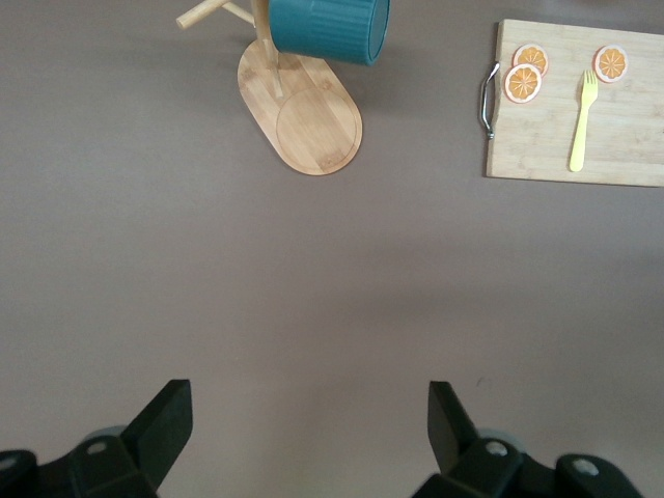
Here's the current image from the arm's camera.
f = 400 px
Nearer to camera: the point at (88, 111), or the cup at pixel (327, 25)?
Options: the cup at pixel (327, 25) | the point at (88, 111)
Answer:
the cup at pixel (327, 25)
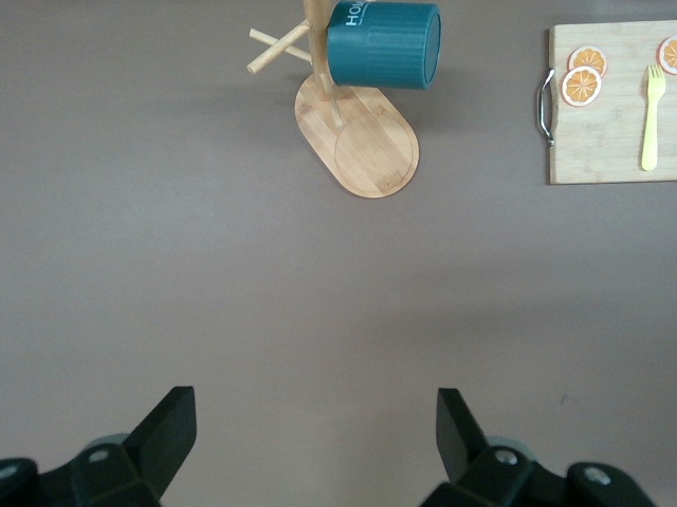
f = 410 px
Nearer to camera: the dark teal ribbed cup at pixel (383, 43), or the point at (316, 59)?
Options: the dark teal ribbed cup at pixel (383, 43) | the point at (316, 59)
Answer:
the dark teal ribbed cup at pixel (383, 43)
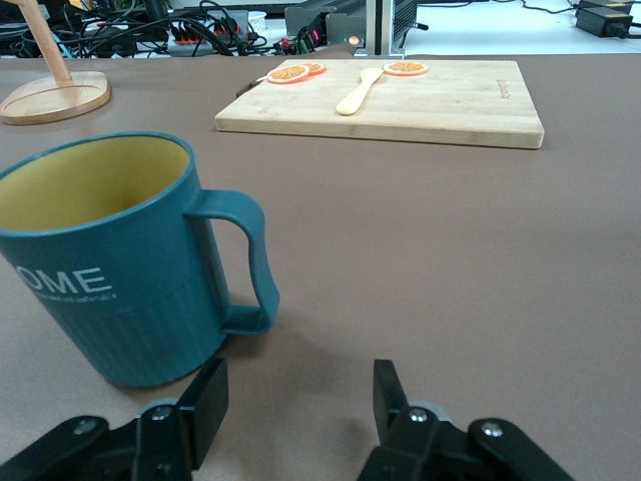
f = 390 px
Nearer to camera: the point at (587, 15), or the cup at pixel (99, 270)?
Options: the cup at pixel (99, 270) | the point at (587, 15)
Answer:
the cup at pixel (99, 270)
